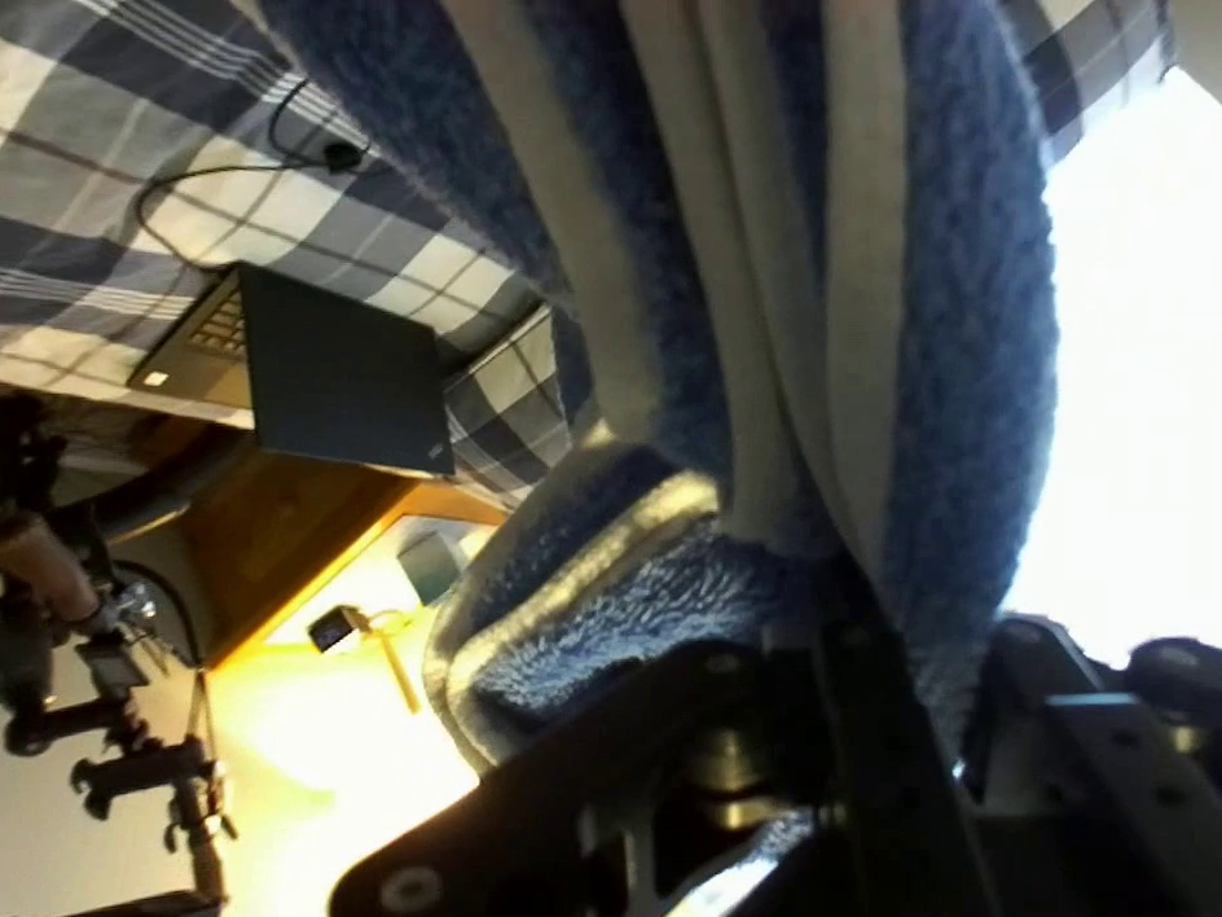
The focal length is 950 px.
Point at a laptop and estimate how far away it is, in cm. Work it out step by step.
Position in the image: (338, 369)
Edge pixels: (171, 325), (446, 423)
Span in pixels = √((446 - 171)² + (423 - 325)²) = 292 px
Real span ≈ 36.8 cm
Distance = focal length · real span / span in pixels = 950 · 36.8 / 292 = 119.7 cm
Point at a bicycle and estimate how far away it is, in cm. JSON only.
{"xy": [29, 452], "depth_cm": 122.7}
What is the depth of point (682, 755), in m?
0.106
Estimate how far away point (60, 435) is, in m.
1.261
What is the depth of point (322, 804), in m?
1.719
